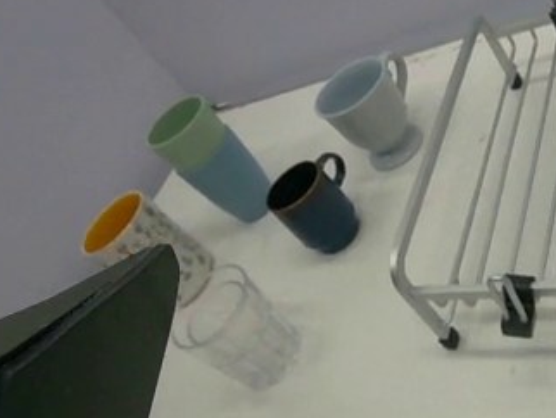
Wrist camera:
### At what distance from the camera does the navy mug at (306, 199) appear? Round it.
62 cm

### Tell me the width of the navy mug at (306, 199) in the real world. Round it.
7 cm

